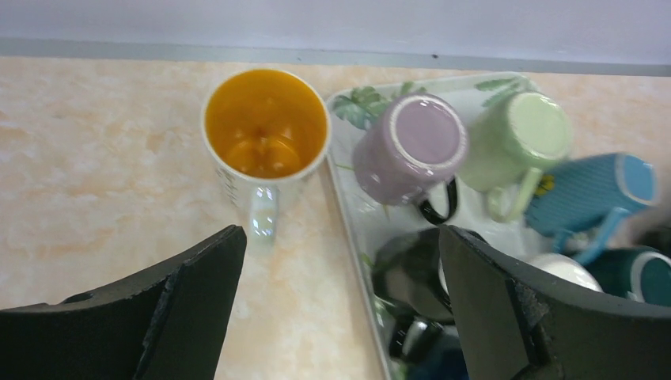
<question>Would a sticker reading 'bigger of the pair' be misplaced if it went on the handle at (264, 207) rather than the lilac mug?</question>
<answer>yes</answer>
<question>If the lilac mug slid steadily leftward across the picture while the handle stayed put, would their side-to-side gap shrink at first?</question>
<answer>yes</answer>
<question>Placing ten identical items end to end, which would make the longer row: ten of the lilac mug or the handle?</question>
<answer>the lilac mug</answer>
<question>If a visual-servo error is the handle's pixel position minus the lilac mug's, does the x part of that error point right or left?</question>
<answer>left</answer>
